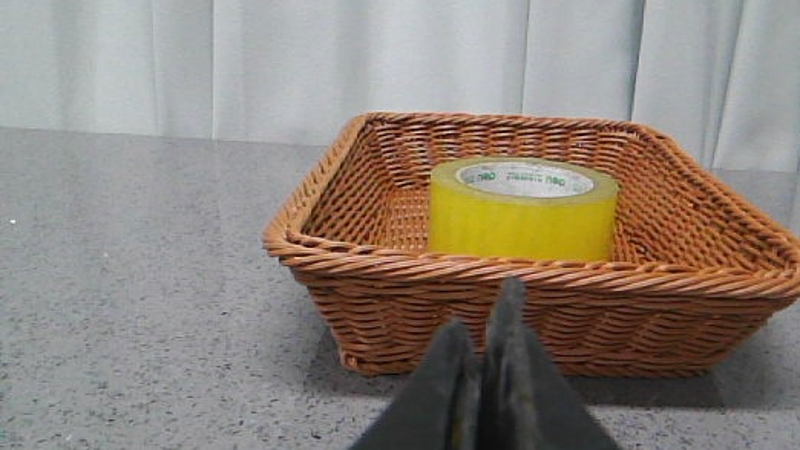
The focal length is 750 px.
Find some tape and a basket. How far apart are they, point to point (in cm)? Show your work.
Tape: at (495, 205), depth ≈ 39.4 cm
Basket: at (679, 303), depth ≈ 30.6 cm
Difference in the image plane ≈ 8.5 cm
Depth difference = 39.4 - 30.6 = 8.8 cm
Straight-line distance = sqrt(difference in the image plane^2 + depth difference^2) = sqrt(8.5^2 + 8.8^2) = 12.2 cm
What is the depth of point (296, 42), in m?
0.75
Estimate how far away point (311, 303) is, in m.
0.41
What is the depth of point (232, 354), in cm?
35.0
